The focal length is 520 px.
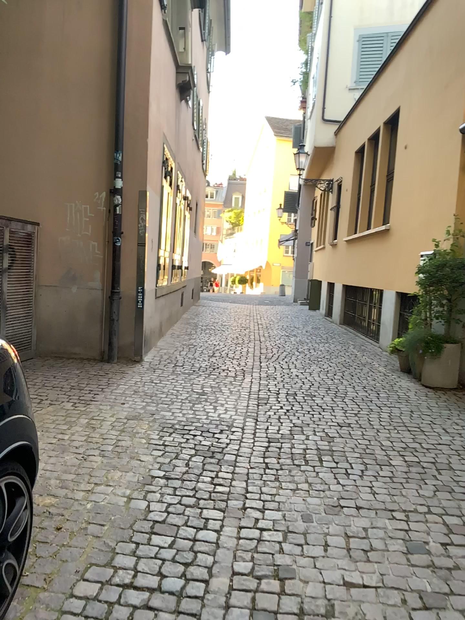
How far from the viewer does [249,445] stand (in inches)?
146

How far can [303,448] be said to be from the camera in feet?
12.1

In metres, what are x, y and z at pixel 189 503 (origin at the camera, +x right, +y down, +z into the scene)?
(-0.23, 1.07, 2.75)

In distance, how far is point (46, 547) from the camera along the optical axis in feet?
7.36

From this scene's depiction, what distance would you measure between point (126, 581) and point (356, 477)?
5.46ft

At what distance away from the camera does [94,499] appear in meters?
2.70

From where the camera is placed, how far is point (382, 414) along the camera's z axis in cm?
463

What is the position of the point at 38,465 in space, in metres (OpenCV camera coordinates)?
(-1.15, 0.96, 3.07)

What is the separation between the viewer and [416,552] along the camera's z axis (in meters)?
2.38

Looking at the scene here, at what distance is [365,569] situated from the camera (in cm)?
222

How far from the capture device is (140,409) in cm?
445

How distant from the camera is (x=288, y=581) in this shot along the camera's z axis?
6.96ft

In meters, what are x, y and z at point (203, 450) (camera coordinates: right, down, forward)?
(-0.19, 1.02, 3.56)

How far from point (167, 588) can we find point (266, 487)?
109 cm

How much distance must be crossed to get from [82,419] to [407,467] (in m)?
2.40
